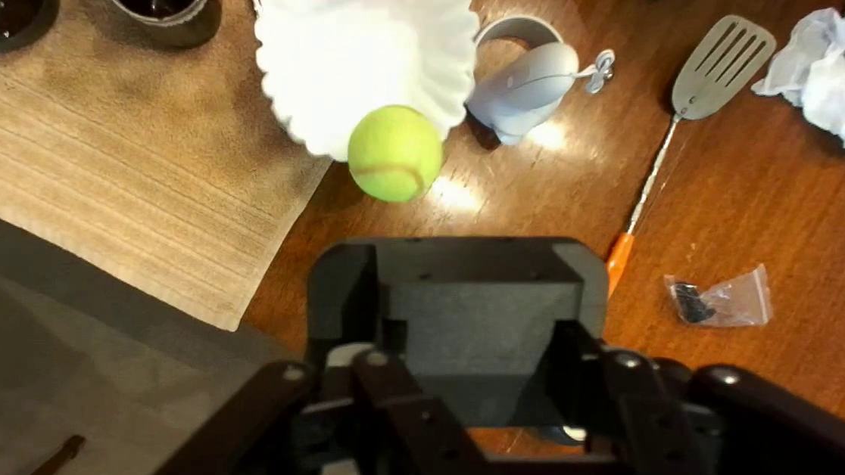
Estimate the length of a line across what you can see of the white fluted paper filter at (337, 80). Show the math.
Physical size ≈ 14.5 cm
Opposite edges: (262, 80), (473, 80)
Size in pixels = 473 - 262 = 211 px
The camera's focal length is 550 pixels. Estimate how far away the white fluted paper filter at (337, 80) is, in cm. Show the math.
Distance from the camera = focal length · physical size / size in pixels = 550 · 14.5 / 211 = 37.8 cm
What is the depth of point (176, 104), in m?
0.460
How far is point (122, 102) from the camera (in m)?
0.456
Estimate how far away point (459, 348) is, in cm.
14.7
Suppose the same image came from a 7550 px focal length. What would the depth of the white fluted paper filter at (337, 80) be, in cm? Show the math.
Distance from the camera = focal length · physical size / size in pixels = 7550 · 14.5 / 211 = 518.8 cm
